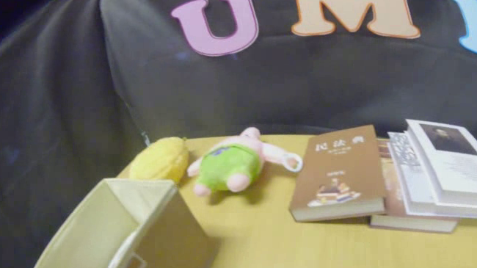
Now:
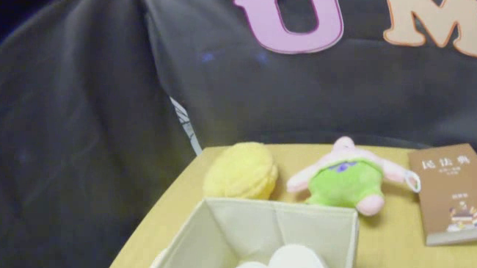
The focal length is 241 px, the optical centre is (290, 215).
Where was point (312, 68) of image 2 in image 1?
[232, 68]
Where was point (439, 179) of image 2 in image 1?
[323, 159]
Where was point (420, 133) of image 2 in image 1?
[339, 119]
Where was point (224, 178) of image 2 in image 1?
[139, 166]
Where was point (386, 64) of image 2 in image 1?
[303, 57]
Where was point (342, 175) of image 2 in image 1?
[217, 158]
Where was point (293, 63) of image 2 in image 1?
[219, 64]
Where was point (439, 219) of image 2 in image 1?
[306, 195]
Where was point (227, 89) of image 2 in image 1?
[167, 91]
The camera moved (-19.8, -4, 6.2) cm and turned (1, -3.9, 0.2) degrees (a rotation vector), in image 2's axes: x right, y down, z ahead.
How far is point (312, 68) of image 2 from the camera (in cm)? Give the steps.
In image 1: (232, 68)
Lens distortion: too large to triangulate
Estimated depth ≈ 54.8 cm
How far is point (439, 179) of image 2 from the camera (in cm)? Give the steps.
In image 1: (323, 159)
Lens distortion: too large to triangulate
Estimated depth ≈ 42.1 cm
